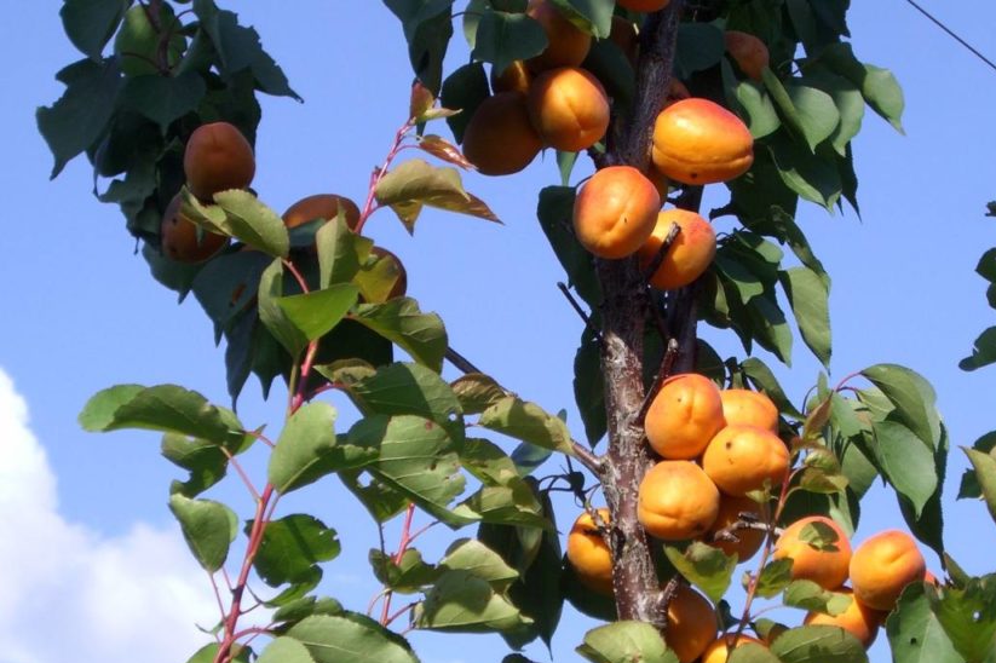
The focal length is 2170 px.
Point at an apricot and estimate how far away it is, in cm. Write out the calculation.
Location: (701, 143)
Edge pixels: (655, 133), (753, 154)
Size in pixels = √((753 - 655)² + (154 - 133)²) = 100 px
Physical size ≈ 5.4 cm
Distance = focal length × physical size / size in pixels = 2170 × 5.4 / 100 = 117.2 cm
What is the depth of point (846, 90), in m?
1.314
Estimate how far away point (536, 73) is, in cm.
118.9
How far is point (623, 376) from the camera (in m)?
1.161
